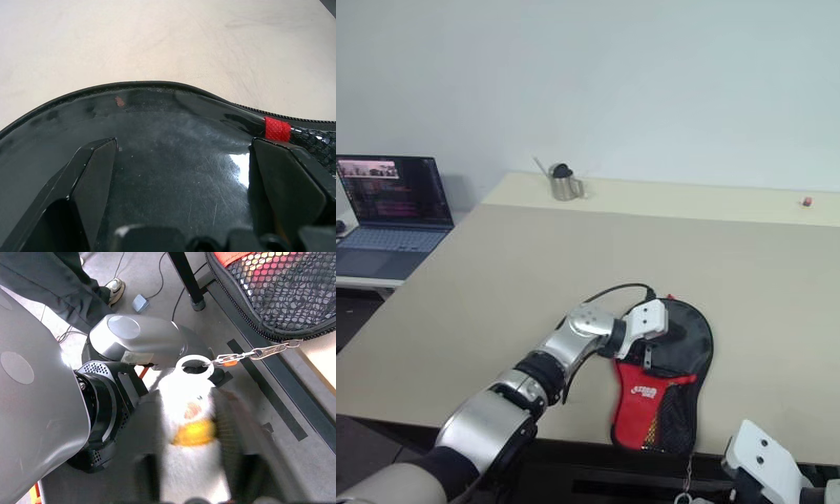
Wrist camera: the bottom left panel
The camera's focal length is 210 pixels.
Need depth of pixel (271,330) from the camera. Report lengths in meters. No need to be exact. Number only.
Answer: 0.16
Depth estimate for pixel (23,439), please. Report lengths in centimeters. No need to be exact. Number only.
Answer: 12
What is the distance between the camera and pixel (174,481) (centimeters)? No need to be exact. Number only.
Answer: 8
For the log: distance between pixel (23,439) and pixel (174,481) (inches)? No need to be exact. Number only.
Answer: 4
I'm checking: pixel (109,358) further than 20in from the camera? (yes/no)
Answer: no
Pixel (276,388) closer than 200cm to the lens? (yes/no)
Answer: yes
